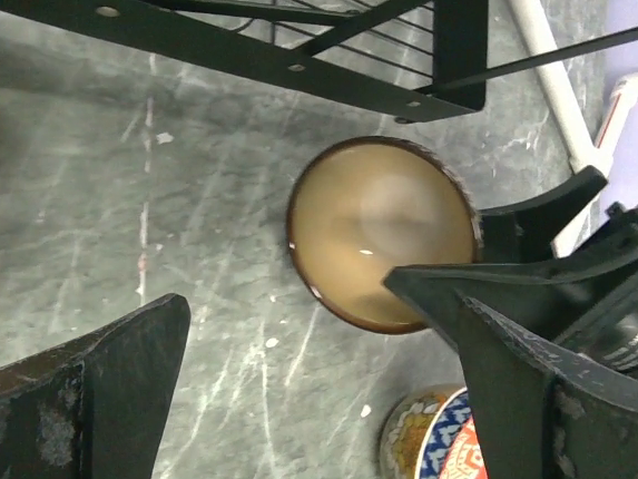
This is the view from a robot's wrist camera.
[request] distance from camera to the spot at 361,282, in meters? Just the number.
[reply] 0.28
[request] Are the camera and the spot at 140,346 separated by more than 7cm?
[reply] yep
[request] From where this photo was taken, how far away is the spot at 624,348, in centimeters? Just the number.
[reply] 23
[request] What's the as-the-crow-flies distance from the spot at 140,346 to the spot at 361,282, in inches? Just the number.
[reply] 7
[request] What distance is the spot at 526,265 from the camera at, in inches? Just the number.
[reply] 9
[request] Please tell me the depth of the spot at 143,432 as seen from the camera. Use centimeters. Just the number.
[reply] 12
